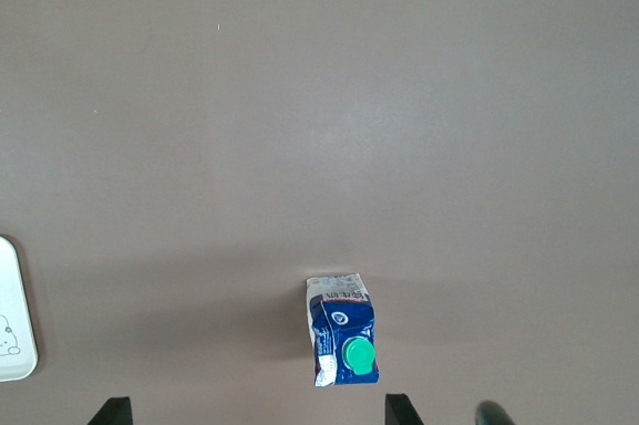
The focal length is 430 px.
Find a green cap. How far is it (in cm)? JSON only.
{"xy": [357, 352], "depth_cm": 42.9}
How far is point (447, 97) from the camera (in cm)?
57.6
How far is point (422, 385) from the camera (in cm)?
63.4
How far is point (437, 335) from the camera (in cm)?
62.3
